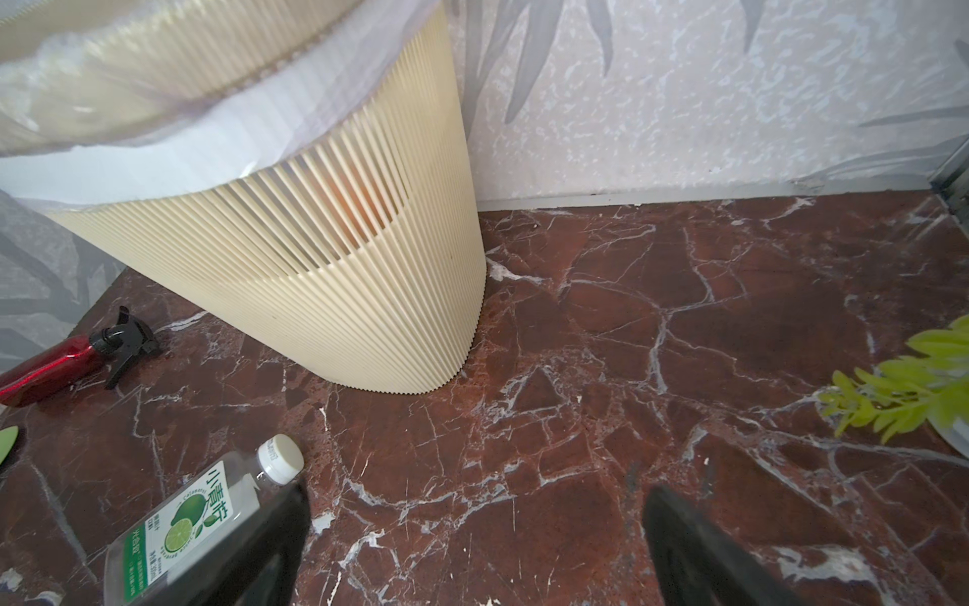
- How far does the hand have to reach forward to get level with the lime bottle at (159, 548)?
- Still 10.8cm.
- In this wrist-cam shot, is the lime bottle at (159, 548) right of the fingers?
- nope
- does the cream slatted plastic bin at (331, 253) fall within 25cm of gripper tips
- yep
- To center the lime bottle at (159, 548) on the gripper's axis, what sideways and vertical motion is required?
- It's 25.6cm left and 20.7cm down.
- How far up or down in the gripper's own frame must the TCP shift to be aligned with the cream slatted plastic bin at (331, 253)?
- Move 3.0cm up.
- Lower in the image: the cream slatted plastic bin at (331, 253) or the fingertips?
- The fingertips are lower in the image.
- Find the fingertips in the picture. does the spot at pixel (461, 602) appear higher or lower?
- The spot at pixel (461, 602) is lower in the picture.
